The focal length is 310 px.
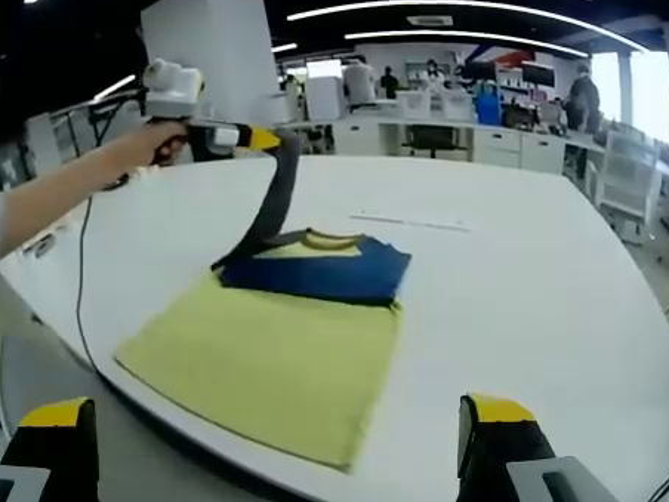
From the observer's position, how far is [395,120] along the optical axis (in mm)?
2345

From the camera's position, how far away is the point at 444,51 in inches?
217.21

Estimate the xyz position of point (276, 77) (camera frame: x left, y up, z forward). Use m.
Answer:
(0.601, 2.043, 3.240)

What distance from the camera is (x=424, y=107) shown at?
2.269m

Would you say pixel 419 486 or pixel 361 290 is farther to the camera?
pixel 361 290

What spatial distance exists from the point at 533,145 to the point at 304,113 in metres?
2.014

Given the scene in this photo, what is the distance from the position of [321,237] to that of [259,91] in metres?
3.013

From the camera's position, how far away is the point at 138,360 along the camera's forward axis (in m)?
0.358

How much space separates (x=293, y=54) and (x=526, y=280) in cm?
724.0

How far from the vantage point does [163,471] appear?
241 mm

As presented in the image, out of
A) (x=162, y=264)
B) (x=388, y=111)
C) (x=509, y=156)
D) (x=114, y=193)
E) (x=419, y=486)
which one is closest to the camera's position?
(x=419, y=486)

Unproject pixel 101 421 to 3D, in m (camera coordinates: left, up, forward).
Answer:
(0.295, -0.226, 0.281)

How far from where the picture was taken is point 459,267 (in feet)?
1.696

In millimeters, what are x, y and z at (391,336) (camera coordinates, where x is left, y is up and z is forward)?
(-76, -109, 390)

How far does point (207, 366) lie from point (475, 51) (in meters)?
7.422

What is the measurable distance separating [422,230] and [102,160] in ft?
1.925

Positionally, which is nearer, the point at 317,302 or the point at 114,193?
the point at 317,302

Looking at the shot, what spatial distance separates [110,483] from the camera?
0.209 meters

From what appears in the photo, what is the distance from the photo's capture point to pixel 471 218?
2.242 feet

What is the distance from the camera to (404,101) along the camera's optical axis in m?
2.286

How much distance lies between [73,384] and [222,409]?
0.889 ft

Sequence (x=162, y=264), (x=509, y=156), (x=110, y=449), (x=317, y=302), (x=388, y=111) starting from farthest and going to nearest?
(x=388, y=111), (x=509, y=156), (x=162, y=264), (x=317, y=302), (x=110, y=449)

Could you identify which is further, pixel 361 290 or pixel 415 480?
pixel 361 290
